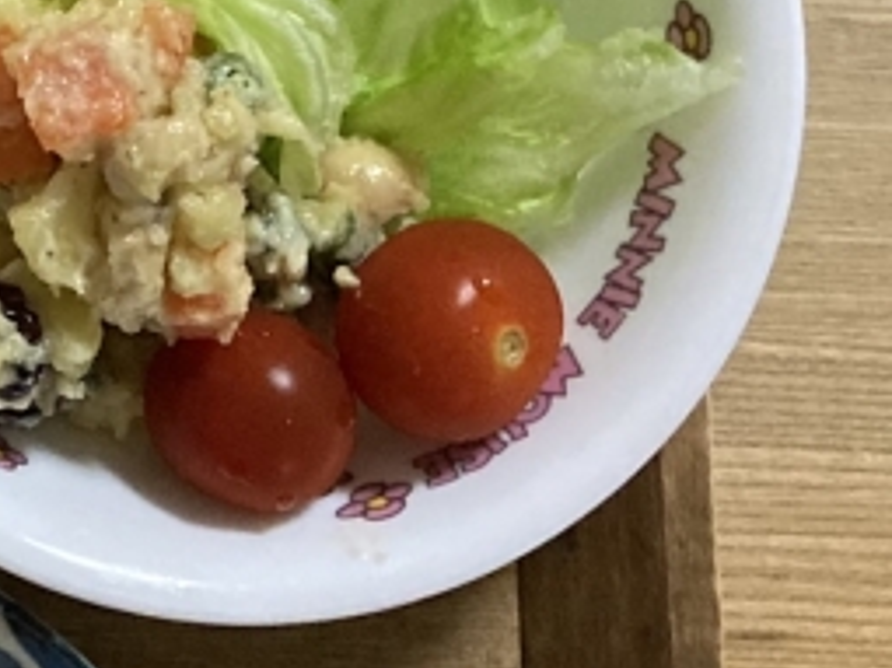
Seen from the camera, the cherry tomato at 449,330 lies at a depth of 42.1 centimetres.
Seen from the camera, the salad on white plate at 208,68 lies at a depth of 42.3 centimetres.
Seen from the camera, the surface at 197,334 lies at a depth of 42.3 centimetres.
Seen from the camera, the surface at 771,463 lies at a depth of 46.9 centimetres.
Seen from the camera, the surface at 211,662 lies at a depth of 45.6 centimetres.
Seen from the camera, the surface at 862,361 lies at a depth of 47.1 centimetres.
